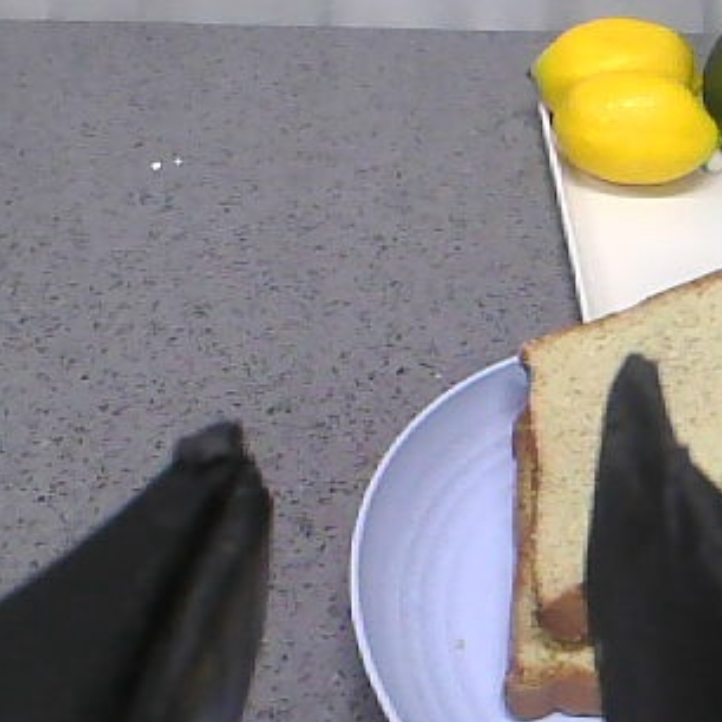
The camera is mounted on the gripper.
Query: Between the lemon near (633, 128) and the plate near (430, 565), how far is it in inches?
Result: roughly 10.5 in
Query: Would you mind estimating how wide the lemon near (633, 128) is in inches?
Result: roughly 2.1 in
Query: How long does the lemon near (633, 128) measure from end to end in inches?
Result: roughly 3.2 in
